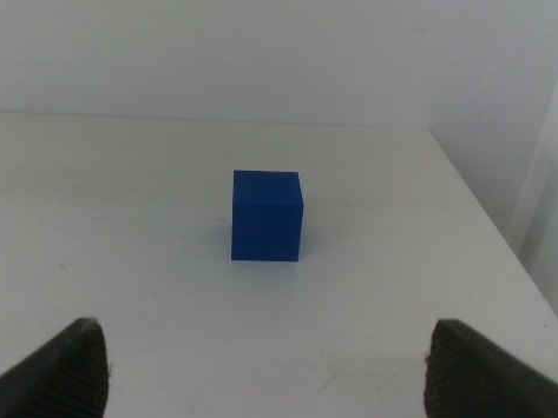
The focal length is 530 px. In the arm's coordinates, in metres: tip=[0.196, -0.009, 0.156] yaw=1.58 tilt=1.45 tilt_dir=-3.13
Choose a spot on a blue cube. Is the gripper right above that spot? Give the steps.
Blue cube: at (269, 205)
Going straight down, the gripper lands: below the picture
Gap right in the picture ≈ 0.015 m
Gap up in the picture ≈ 0.246 m
Picture right, in the arm's axes = (cos(yaw), sin(yaw)) = (cos(1.58), sin(1.58)) = (-0.009, 1.000)
Picture up, in the arm's axes = (-sin(yaw), cos(yaw)) = (-1.000, -0.009)
Move = gap right × picture right + gap up × picture up = 0.015 × (-0.009, 1.000) + 0.246 × (-1.000, -0.009) = (-0.246, 0.013) m
New position = tip + move = (0.196, -0.009) + (-0.246, 0.013) = (-0.050, 0.004) m
Distance to move = √((-0.246)² + 0.013²) = 0.246 m
Lined up (within 0.02 m)? 0.246 ≥ 0.02, so no
